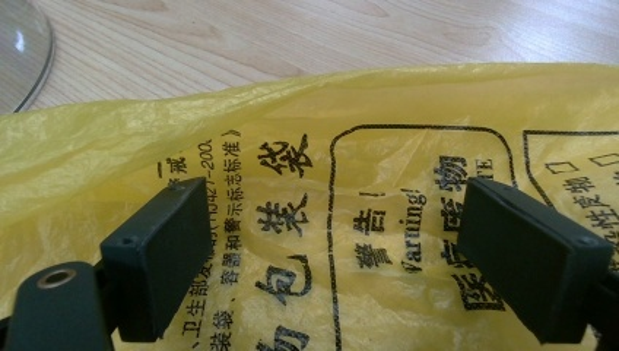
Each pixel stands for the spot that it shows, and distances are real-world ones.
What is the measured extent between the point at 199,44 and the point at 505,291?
152 millimetres

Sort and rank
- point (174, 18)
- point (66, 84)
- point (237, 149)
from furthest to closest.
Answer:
point (174, 18) > point (66, 84) > point (237, 149)

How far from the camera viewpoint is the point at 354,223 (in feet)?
0.307

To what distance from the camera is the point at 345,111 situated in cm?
10.0

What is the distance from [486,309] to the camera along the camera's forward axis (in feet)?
0.270

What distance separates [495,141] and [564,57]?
8.4cm

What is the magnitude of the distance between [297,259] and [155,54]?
0.118 meters

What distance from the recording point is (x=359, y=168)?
98 millimetres

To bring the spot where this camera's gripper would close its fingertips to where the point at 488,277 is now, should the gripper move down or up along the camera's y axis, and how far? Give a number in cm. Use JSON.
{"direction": "down", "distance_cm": 1.8}

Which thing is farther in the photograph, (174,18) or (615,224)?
(174,18)

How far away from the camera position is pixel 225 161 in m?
0.096

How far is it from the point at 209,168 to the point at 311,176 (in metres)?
0.031

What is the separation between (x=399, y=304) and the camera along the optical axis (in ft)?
0.273

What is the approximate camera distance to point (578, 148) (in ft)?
0.327

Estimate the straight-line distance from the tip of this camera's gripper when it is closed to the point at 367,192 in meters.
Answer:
0.019

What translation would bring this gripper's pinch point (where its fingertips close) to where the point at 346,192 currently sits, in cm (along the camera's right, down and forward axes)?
(0.3, -0.3, -1.6)

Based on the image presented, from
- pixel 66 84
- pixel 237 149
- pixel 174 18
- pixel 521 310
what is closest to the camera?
pixel 521 310

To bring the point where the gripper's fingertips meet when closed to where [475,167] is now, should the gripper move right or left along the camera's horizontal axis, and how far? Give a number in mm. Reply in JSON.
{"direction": "right", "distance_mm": 43}

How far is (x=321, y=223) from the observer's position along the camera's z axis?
0.306 feet

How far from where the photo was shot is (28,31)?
0.154 metres

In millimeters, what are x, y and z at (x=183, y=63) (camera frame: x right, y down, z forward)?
(-56, -51, 142)

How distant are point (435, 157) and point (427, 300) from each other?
4.3 centimetres

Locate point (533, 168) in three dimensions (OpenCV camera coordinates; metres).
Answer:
(0.070, -0.002, 0.098)

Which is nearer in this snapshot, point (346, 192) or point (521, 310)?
point (521, 310)

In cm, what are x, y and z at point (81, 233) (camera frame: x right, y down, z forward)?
(-6.4, 1.6, 8.9)

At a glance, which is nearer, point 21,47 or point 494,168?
point 494,168
